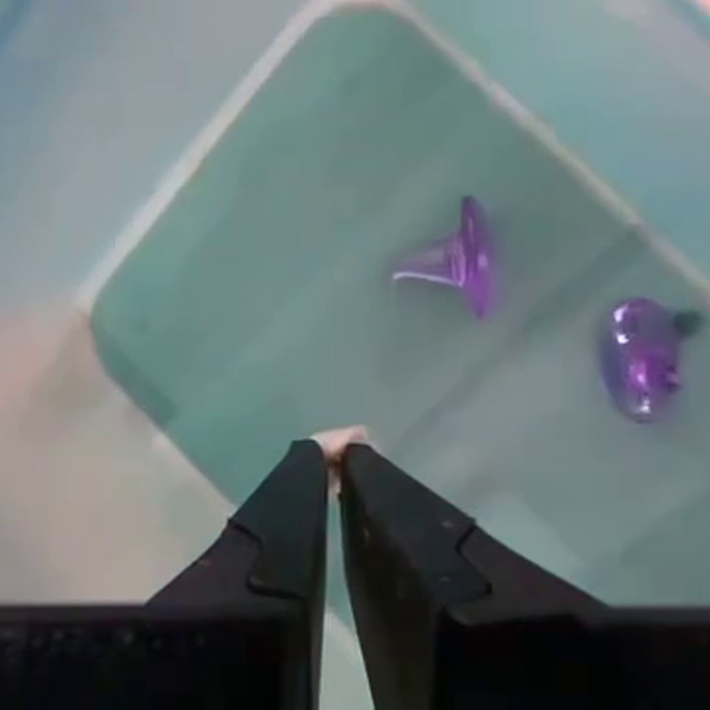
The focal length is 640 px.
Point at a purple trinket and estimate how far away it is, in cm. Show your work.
Position in the image: (453, 264)
Edge pixels: (443, 284), (479, 205)
Apparent size = sqrt((479 - 443)^2 + (284 - 205)^2) = 87 px
Physical size ≈ 1.8 cm
Distance = focal length * physical size / apparent size = 640 * 1.8 / 87 = 13.2 cm
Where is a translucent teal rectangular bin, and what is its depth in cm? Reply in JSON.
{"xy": [108, 310], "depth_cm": 16.3}
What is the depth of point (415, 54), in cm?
13.1
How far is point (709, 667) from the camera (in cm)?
3.6
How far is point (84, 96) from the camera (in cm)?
15.4
